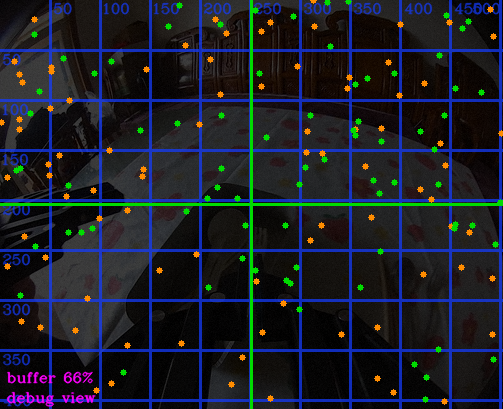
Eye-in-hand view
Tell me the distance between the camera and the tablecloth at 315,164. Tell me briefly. Around 355 mm.
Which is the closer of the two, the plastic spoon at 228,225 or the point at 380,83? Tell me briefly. The plastic spoon at 228,225 is nearer.
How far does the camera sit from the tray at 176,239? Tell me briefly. That's 219 mm.
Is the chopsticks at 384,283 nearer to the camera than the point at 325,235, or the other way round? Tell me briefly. The chopsticks at 384,283 are closest.
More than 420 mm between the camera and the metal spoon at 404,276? no
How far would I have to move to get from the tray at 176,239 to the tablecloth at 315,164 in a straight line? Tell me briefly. Straight line: 284 mm.
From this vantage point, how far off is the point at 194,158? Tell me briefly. The camera is 421 mm from the point at 194,158.
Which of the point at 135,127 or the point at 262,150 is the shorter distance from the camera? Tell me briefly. Going with the point at 262,150.
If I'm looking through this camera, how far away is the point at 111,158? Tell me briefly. Roughly 542 mm from the viewpoint.
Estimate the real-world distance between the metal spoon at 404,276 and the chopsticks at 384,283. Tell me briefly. Around 30 mm.
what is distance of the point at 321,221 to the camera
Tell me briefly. Looks like 264 mm.
